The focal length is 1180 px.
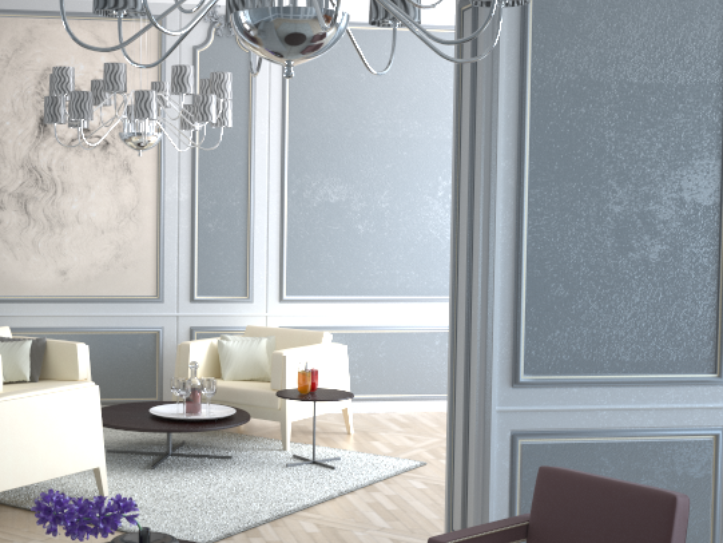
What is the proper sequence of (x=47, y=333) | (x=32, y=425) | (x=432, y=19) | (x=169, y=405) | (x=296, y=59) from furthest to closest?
(x=432, y=19), (x=47, y=333), (x=169, y=405), (x=32, y=425), (x=296, y=59)

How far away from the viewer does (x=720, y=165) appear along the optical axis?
446cm

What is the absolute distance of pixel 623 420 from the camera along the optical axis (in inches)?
174

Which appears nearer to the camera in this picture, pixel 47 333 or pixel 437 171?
pixel 47 333

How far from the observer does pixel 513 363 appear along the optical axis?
14.1 ft

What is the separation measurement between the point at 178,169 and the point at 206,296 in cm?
84

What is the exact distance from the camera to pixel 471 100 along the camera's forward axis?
14.1 ft

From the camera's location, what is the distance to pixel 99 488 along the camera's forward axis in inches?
212

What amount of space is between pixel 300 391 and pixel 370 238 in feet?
6.23

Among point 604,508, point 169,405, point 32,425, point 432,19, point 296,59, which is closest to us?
point 296,59

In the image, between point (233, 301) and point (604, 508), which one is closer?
point (604, 508)

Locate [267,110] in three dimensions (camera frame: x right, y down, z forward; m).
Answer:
(-0.61, -1.05, 7.70)

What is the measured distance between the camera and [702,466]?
452 centimetres

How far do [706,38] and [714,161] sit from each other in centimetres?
44

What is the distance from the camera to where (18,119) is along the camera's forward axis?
7.29 meters

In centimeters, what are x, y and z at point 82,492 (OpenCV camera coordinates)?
(-131, 104, 549)

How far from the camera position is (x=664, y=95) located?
4.39 metres

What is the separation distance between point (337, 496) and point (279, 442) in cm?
125

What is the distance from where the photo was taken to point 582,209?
14.2ft

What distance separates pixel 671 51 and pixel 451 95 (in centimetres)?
367

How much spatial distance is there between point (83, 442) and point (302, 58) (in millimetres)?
3408

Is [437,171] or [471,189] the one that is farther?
[437,171]

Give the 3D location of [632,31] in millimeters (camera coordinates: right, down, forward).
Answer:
(960, -856, 4349)
